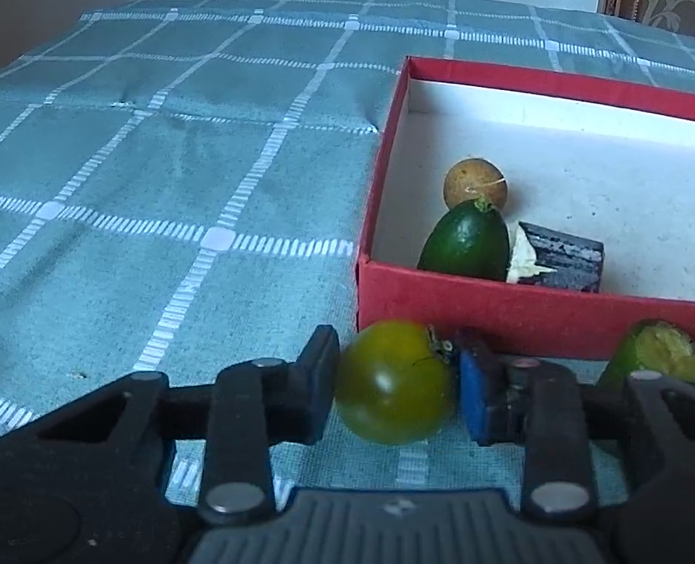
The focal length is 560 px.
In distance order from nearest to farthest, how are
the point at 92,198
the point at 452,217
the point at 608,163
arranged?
1. the point at 452,217
2. the point at 92,198
3. the point at 608,163

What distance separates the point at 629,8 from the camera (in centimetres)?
70.4

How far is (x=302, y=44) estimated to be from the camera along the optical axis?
406 millimetres

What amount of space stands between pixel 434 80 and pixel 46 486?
0.288 m

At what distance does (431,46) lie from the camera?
409mm

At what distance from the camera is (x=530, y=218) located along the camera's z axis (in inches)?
9.00

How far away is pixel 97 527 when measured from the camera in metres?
0.057

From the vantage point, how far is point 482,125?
0.972 ft

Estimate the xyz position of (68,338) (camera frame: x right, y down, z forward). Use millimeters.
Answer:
(-97, 22, 176)

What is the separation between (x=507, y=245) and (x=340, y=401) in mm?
74

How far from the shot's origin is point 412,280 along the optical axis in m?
0.158

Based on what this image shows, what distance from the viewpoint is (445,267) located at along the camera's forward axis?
17.7cm

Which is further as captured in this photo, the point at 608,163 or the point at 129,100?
the point at 129,100

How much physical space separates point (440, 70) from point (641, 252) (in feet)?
0.505

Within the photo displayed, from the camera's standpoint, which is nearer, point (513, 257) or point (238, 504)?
point (238, 504)

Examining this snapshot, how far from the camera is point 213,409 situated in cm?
8.8

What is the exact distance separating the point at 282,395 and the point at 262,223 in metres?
0.137

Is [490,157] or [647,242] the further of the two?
[490,157]

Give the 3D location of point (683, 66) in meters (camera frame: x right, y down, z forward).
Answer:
(0.319, -0.197, 0.426)

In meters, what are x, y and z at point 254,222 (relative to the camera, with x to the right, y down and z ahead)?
(-0.039, -0.024, 0.230)

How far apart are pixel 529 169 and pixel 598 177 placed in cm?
3.7

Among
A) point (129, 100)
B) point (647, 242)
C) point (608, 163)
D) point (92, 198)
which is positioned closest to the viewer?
point (647, 242)

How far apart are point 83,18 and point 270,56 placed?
25.5cm
